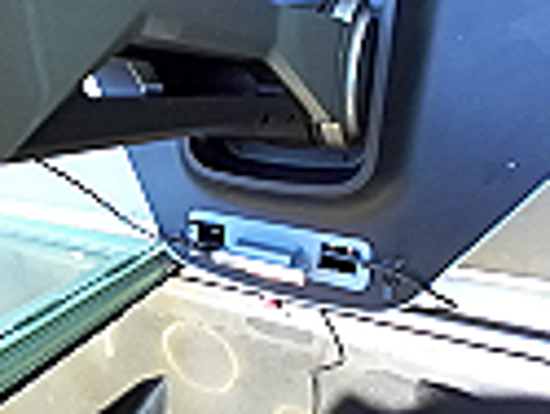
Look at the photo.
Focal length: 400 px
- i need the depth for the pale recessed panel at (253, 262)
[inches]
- 18.2 in
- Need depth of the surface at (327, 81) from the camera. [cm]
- 32.3 cm
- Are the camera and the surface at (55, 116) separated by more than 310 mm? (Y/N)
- N
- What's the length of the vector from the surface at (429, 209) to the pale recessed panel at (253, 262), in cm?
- 19.6 cm
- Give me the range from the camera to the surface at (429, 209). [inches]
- 15.0 in
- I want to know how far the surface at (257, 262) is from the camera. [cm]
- 45.9 cm
